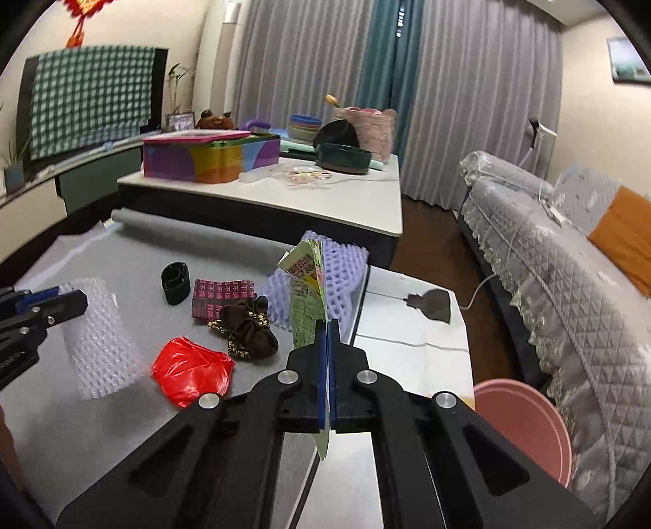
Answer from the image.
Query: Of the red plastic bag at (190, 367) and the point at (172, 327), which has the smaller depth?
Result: the red plastic bag at (190, 367)
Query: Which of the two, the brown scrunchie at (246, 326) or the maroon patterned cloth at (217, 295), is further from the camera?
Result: the maroon patterned cloth
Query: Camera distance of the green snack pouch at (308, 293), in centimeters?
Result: approx. 13.0 cm
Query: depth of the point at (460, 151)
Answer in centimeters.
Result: approx. 172.2 cm
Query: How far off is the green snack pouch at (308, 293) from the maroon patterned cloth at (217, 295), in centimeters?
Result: approx. 19.1 cm
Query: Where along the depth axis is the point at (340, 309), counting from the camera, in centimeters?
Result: approx. 26.9 cm
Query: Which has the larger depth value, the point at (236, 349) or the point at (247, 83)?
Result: the point at (247, 83)
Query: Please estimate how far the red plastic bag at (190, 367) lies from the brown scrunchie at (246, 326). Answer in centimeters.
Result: approx. 6.8 cm
